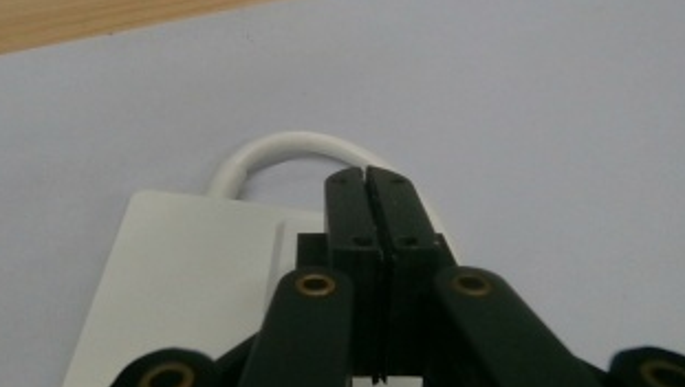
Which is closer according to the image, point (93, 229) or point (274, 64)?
point (93, 229)

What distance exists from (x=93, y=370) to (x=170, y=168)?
3.02 inches

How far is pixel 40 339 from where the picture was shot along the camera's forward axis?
13.1 cm

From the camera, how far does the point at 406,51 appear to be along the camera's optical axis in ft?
0.69

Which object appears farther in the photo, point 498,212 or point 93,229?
point 498,212

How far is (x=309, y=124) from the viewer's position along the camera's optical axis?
0.18 metres

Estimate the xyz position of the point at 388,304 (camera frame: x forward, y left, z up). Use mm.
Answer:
(80, -7, -18)

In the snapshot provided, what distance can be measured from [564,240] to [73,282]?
6.37 inches

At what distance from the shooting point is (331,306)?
6.7cm

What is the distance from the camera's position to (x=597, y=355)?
152 mm

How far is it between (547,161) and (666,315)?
0.06 m

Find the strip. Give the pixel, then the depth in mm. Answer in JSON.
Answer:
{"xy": [188, 280], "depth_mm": 120}

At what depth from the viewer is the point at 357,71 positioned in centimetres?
20.1

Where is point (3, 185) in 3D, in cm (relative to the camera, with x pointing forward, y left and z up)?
(15.2, 11.3, 0.3)

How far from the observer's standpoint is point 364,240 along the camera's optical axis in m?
0.08

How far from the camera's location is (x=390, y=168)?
174mm

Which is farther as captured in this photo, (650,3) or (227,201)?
(650,3)
